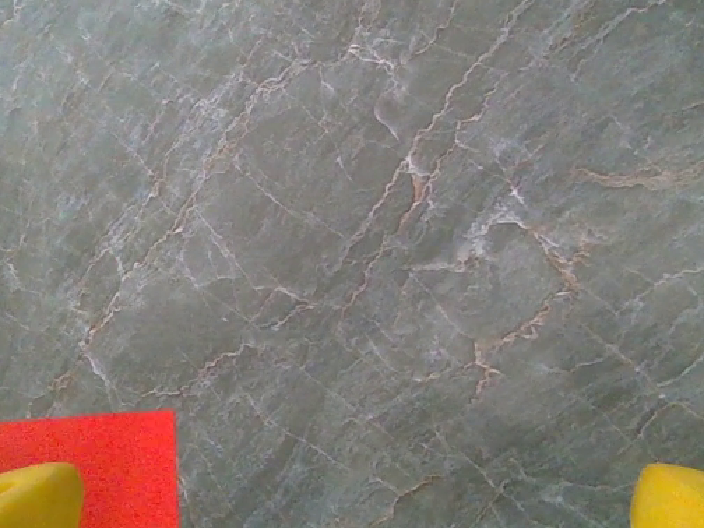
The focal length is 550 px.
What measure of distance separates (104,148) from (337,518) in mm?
163

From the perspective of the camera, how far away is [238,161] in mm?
188

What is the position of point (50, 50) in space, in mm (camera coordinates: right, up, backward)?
(-130, 92, -240)

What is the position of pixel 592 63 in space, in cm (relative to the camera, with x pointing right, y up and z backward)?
(6.3, 5.3, -14.4)

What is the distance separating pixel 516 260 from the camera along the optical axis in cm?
14.4

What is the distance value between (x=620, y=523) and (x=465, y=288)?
6.8cm

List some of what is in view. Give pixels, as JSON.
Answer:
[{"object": "sheet", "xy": [129, 500]}]

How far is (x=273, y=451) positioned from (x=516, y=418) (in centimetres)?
7.4

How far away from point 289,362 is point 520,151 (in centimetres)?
9.1

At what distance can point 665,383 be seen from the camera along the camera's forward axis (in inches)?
4.94

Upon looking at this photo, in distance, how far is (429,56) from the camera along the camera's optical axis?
0.164 m

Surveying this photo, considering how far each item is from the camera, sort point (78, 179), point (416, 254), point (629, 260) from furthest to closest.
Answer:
point (78, 179) → point (416, 254) → point (629, 260)

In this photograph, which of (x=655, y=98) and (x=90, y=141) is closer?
(x=655, y=98)

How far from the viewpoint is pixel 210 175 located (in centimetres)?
19.2

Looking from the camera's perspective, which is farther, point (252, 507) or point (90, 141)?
point (90, 141)

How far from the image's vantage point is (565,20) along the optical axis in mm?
149

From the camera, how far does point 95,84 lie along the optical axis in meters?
0.224

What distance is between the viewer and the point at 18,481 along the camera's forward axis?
0.266ft
